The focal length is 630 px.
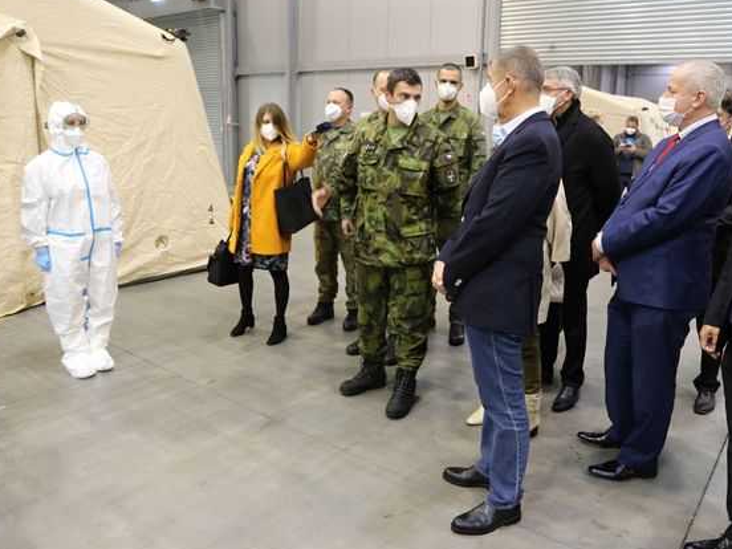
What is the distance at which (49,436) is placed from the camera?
2.95m

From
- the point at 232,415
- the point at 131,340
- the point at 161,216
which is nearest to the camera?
the point at 232,415

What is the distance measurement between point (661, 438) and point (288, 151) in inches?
105

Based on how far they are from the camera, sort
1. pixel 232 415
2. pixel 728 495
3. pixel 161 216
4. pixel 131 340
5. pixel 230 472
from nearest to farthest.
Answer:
pixel 728 495 < pixel 230 472 < pixel 232 415 < pixel 131 340 < pixel 161 216

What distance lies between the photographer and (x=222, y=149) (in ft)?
41.0

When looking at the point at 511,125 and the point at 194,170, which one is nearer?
the point at 511,125

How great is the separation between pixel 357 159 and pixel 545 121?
142 centimetres

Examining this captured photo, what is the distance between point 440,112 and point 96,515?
289 centimetres

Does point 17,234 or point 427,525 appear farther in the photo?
point 17,234

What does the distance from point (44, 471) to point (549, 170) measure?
2.33 m

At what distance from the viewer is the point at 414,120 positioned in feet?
9.91

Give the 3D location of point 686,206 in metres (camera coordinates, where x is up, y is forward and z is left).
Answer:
(0.25, 2.20, -1.15)

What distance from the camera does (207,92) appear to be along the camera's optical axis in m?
12.5

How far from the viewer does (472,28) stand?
341 inches

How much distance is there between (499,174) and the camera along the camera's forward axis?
6.52 ft

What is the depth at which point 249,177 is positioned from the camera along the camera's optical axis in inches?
157

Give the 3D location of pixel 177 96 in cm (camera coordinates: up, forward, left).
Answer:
(161, 572, 170)

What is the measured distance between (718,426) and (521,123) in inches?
82.0

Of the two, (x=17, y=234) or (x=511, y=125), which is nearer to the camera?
(x=511, y=125)

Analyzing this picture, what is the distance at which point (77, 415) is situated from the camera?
316 centimetres

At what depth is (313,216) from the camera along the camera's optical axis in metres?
3.95

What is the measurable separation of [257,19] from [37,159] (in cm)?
896

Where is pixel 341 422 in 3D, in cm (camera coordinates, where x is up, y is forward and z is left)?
(-72, 310, 12)
